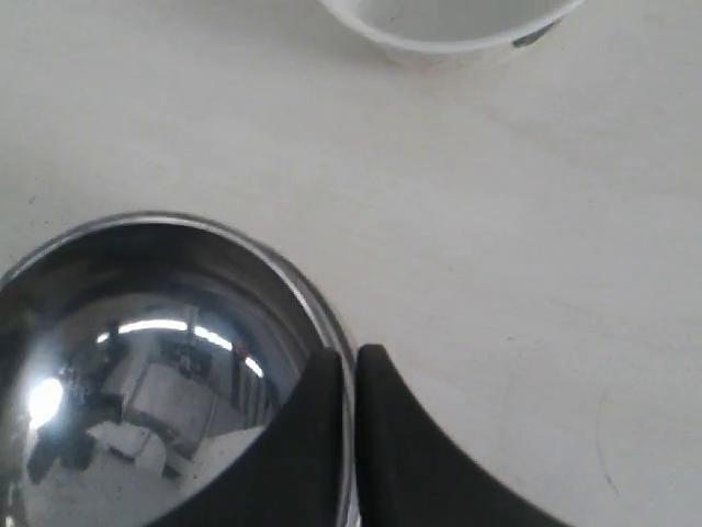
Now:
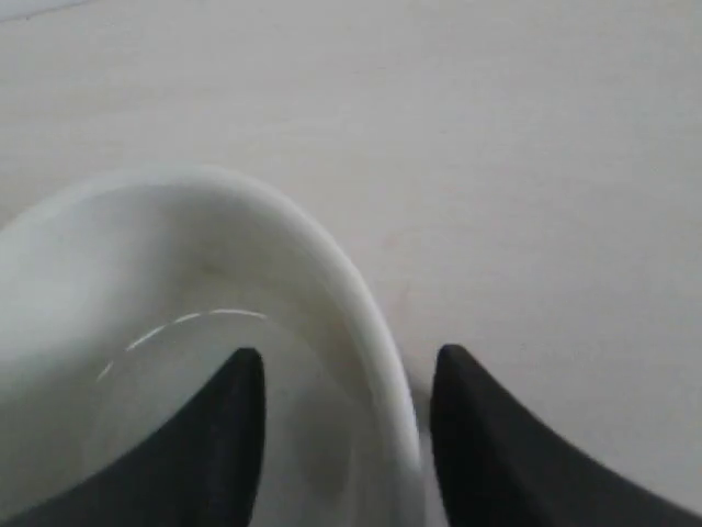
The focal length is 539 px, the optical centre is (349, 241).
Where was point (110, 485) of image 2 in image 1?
on the gripper
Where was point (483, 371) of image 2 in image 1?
on the gripper
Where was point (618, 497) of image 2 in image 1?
on the gripper
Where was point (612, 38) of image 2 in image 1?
out of view
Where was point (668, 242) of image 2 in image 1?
out of view
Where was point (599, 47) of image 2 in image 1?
out of view
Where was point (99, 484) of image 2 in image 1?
on the gripper
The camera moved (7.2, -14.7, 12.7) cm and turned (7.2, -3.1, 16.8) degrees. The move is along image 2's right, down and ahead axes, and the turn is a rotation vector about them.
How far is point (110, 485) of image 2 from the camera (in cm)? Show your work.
Same point in image 1: it moves with the camera, so can't triangulate
Estimated depth ≈ 6.7 cm
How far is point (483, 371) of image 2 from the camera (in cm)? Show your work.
Same point in image 1: it moves with the camera, so can't triangulate
Estimated depth ≈ 10.3 cm
